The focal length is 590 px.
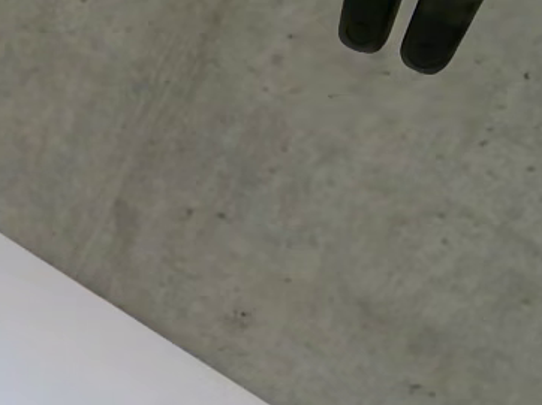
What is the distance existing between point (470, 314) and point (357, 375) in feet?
0.454

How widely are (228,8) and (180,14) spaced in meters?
0.057

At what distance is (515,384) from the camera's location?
64.9cm

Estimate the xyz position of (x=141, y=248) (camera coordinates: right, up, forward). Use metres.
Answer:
(-0.158, -0.056, 0.706)

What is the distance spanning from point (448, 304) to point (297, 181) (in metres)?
0.204

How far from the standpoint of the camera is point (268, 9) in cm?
65.0

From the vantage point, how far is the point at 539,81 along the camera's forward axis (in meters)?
0.614

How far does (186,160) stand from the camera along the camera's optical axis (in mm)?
684

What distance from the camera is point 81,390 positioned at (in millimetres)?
545

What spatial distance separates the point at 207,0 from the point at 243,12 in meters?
0.045

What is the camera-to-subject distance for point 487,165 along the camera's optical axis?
630 mm

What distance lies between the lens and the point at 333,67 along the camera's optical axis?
64.5 centimetres

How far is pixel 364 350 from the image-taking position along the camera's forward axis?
2.204 feet

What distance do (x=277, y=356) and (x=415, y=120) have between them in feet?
0.997

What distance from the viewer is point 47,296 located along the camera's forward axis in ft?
2.149

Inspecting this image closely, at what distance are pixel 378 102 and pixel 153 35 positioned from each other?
0.266 metres

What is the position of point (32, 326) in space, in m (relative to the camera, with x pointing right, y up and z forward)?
(-0.250, -0.131, 0.593)

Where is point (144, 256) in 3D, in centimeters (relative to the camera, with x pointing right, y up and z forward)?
(-15.4, -6.6, 70.6)

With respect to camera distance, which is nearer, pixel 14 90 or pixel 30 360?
pixel 30 360
